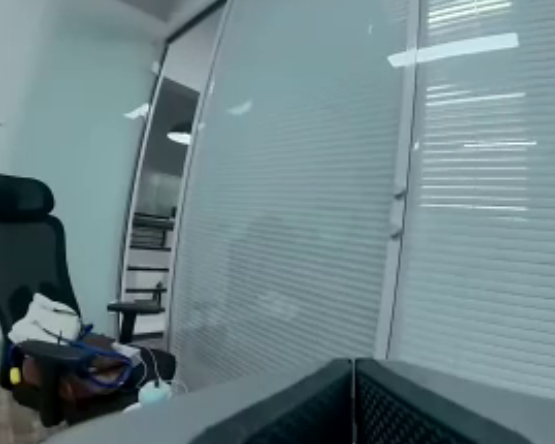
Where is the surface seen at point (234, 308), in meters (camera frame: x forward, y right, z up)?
(1.159, -0.166, -0.321)

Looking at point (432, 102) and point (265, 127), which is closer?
point (432, 102)

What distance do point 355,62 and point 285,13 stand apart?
0.54 meters

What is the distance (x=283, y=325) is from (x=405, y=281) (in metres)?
0.44

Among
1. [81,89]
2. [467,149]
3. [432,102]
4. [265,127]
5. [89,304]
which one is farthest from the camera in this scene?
[89,304]

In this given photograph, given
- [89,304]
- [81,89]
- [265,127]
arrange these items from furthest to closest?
[89,304] > [81,89] > [265,127]

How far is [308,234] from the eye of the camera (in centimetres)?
92.8

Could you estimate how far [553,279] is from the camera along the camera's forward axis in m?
0.45

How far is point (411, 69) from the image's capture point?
2.358 feet

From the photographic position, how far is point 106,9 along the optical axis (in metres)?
1.99

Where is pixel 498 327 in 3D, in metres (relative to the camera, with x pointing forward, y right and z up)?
(0.523, 0.446, -0.229)

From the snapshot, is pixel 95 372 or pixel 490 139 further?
pixel 95 372

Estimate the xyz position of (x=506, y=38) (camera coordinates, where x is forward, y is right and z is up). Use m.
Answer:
(0.543, 0.531, 0.450)

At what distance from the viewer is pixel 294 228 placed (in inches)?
38.37

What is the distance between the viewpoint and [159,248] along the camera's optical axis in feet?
9.21

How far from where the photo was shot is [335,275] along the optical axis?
2.754 feet

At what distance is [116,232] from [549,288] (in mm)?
2573

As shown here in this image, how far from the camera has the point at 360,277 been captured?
0.78 metres

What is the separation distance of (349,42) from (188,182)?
997 millimetres

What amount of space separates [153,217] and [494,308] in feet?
8.48

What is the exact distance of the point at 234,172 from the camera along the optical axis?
4.121 feet

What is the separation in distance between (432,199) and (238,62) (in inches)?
44.86
